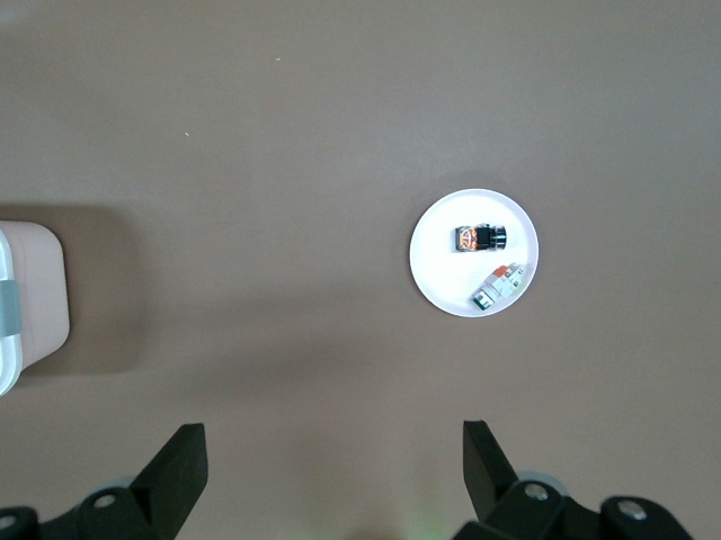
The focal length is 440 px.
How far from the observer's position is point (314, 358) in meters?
0.661

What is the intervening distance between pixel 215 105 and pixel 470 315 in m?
0.473

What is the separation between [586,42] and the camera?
23.86 inches

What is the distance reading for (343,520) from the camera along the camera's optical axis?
0.696 meters

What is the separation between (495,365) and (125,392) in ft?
1.868

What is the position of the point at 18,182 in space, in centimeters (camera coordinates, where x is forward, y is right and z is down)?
(62.6, -49.9, -12.9)

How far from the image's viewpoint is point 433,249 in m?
0.636

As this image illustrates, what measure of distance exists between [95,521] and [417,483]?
671mm

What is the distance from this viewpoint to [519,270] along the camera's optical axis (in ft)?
2.030

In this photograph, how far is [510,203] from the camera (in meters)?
0.621

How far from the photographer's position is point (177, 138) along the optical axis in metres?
0.620

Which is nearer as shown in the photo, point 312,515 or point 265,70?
point 265,70

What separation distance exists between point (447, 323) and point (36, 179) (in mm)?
637

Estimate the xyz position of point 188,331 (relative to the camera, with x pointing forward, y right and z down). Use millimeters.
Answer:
(655, -263, 90)

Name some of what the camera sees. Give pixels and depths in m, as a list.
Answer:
- small white plate (443,279): 0.642 m
- white box (32,295): 0.551 m
- orange switch (481,237): 0.611 m

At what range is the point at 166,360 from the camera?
2.168 ft

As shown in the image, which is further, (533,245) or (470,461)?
(533,245)
